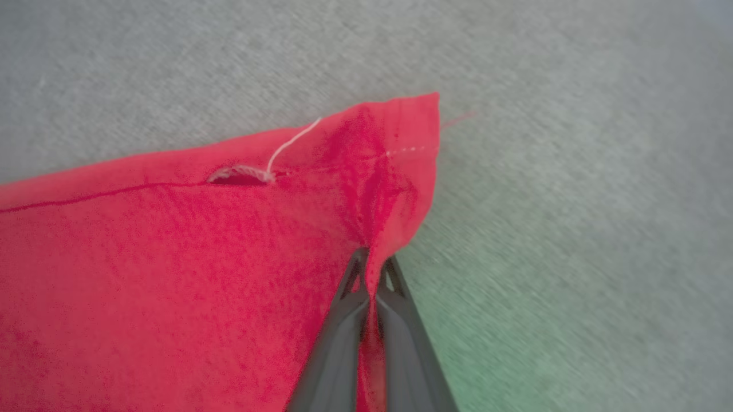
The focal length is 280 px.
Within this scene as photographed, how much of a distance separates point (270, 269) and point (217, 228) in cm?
2.4

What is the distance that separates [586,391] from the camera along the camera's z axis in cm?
10.7

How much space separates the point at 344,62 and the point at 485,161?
0.213ft

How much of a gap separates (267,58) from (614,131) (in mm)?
138

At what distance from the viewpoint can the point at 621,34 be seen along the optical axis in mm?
112

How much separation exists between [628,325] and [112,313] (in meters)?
0.20

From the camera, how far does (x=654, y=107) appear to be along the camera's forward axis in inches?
4.37

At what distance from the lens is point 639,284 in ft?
0.36

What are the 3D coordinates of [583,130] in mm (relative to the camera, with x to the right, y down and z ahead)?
(85, -29, 109)

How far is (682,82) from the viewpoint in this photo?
4.42 inches

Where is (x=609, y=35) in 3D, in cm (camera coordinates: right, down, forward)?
(10.0, -6.9, 11.1)

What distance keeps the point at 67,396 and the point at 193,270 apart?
71mm

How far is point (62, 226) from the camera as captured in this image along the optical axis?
10.1cm

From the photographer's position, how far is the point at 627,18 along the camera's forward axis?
11.2 centimetres

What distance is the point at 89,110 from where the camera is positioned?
0.10 meters

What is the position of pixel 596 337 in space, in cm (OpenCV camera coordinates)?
(9.0, 5.2, 10.7)

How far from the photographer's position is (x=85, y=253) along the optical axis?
10.1 cm

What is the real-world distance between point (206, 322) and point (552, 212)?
0.14 meters
